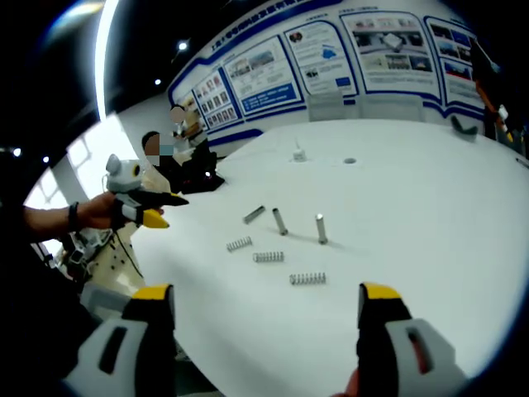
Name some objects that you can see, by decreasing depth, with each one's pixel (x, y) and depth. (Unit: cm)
metal pin: [250, 217], 39.1 cm
metal spring: [242, 242], 34.3 cm
metal pin: [283, 230], 31.9 cm
metal spring: [272, 256], 28.6 cm
metal pin: [322, 239], 27.1 cm
metal spring: [311, 278], 22.7 cm

